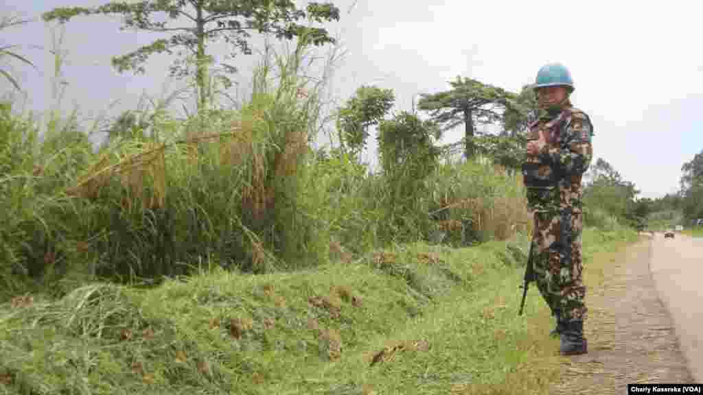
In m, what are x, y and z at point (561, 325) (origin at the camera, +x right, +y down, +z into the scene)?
(1.38, 0.84, 4.60)

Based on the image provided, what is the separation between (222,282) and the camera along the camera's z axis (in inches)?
186

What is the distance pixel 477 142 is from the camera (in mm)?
31906

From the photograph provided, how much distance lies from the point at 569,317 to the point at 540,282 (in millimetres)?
319

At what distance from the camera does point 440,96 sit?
37156 millimetres

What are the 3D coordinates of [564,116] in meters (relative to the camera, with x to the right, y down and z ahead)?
(1.40, -0.53, 4.60)

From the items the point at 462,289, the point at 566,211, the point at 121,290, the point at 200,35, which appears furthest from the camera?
the point at 200,35

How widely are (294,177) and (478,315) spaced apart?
192 cm

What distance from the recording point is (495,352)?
436 centimetres

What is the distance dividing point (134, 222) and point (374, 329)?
2040 mm

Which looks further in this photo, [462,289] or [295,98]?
[462,289]

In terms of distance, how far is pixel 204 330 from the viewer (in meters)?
4.09

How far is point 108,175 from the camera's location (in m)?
4.68

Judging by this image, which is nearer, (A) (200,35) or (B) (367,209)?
(B) (367,209)

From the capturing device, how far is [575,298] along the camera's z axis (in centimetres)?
452

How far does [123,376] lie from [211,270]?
2076mm

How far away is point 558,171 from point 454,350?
4.38 ft

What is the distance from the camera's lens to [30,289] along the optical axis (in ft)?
14.2

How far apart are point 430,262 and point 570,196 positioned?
3.61m

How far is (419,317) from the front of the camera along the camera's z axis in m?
6.37

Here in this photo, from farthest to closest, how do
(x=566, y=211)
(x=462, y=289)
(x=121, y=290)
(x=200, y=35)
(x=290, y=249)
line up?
(x=200, y=35)
(x=462, y=289)
(x=290, y=249)
(x=566, y=211)
(x=121, y=290)

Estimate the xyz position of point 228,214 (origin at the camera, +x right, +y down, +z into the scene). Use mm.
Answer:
(-975, 133, 5527)

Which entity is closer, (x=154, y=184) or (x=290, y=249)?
(x=154, y=184)
